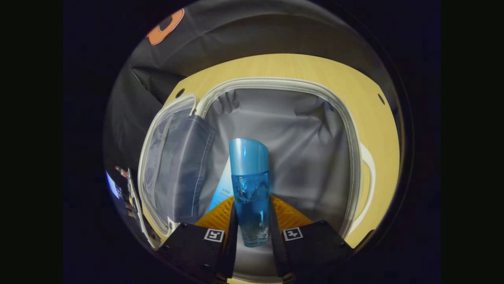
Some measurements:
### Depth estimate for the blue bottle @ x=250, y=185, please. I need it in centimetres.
about 11.4 centimetres

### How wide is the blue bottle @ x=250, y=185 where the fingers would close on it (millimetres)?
about 36 millimetres

